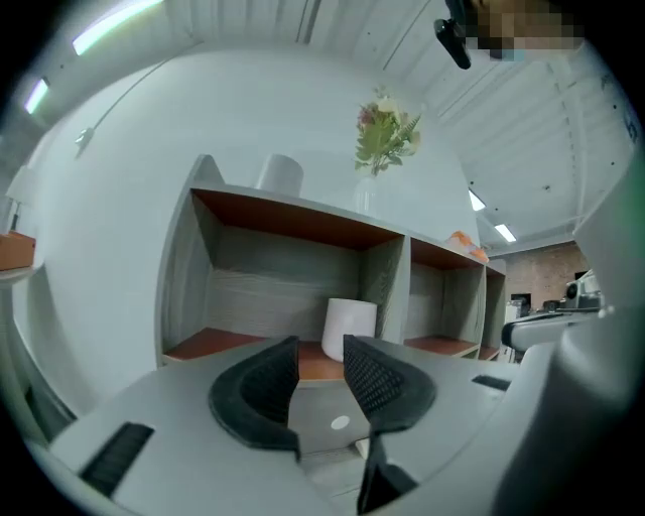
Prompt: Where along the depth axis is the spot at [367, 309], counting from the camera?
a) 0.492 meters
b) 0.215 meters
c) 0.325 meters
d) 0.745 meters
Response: b) 0.215 meters

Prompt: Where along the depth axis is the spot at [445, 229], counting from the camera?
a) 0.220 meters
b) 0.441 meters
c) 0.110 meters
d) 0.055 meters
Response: b) 0.441 meters

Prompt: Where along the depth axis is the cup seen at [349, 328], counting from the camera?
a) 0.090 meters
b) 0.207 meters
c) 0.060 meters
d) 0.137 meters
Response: b) 0.207 meters

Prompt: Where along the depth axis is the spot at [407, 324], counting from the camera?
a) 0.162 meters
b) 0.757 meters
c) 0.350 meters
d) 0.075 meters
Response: c) 0.350 meters

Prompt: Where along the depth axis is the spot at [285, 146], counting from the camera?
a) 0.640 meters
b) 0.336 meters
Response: b) 0.336 meters

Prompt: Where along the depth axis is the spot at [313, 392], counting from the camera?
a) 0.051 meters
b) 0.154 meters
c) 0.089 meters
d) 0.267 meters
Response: d) 0.267 meters

